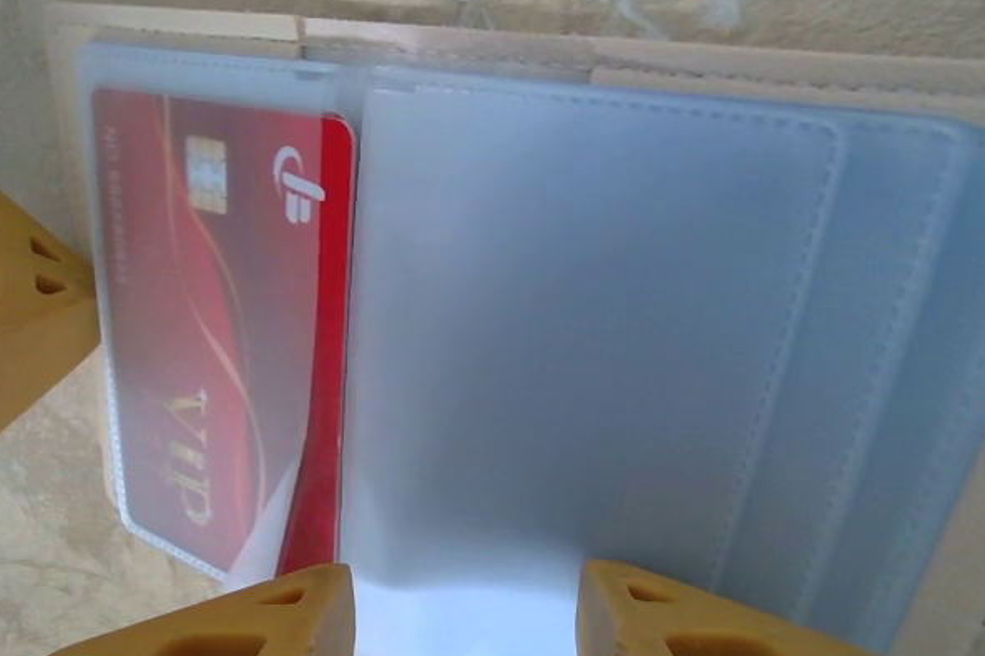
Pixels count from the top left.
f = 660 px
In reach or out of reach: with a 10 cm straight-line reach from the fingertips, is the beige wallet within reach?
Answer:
yes
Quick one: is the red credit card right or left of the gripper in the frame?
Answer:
left
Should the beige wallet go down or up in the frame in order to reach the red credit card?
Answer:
up
